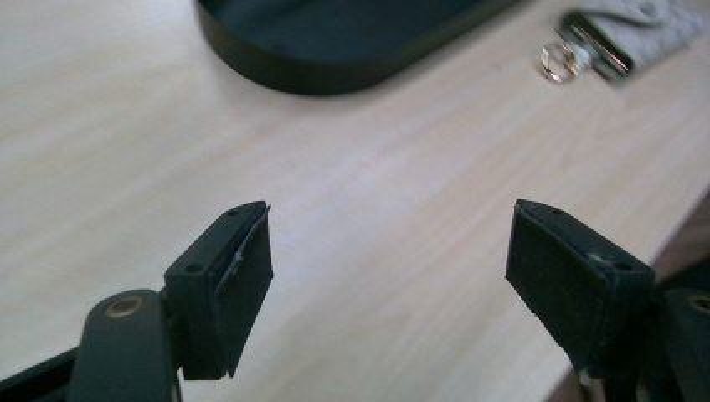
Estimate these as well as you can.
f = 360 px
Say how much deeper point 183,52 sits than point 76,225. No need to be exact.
The gap is 46mm.
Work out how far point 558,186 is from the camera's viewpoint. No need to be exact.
It's 219mm away.
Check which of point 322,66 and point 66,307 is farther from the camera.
Point 322,66 is more distant.
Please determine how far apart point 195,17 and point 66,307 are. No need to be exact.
That's roughly 176mm.
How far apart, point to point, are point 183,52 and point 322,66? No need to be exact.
Roughly 89mm in a straight line.
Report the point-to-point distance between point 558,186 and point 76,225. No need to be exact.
259mm or so.
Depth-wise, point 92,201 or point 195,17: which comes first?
Point 92,201 is closest.
